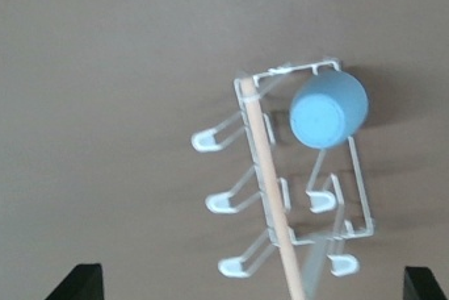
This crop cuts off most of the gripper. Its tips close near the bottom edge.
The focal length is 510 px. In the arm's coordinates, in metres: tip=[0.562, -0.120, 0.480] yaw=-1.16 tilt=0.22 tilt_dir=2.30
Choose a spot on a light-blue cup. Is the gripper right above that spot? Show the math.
Light-blue cup: at (328, 108)
Going straight down, the gripper lands at: (344, 117)
Offset right in the image ~ -0.015 m
Offset up in the image ~ 0.008 m
Image right, in the arm's axes = (cos(yaw), sin(yaw)) = (cos(-1.16), sin(-1.16)) = (0.399, -0.917)
Image up, in the arm's axes = (-sin(yaw), cos(yaw)) = (0.917, 0.399)
Move = offset right * image right + offset up * image up = -0.015 * (0.399, -0.917) + 0.008 * (0.917, 0.399) = (0.001, 0.017) m
Target = tip + move = (0.562, -0.120) + (0.001, 0.017) = (0.563, -0.103) m
Distance to move = sqrt(0.001**2 + 0.017**2) = 0.017 m
Lined up (within 0.02 m)? 0.017 < 0.02, so yes
